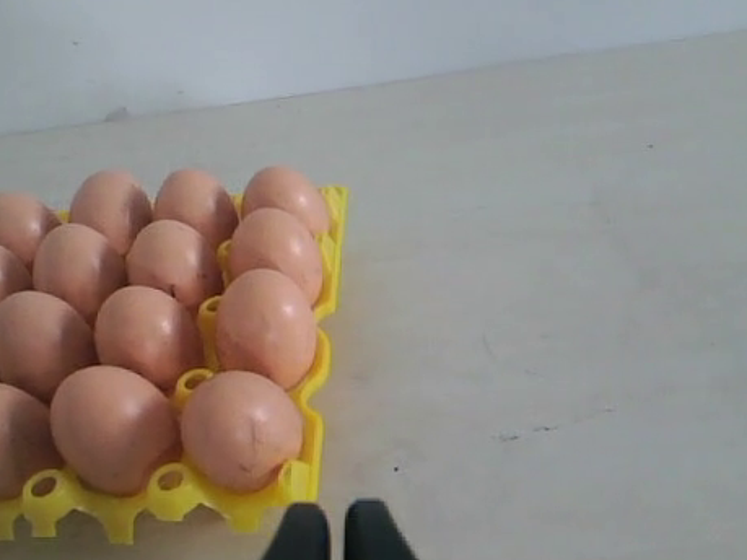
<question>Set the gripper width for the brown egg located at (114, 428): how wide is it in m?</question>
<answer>Approx. 0.04m.</answer>
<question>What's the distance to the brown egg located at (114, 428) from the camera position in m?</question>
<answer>Approx. 0.29m.</answer>
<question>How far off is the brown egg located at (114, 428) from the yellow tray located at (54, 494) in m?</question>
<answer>Approx. 0.03m.</answer>
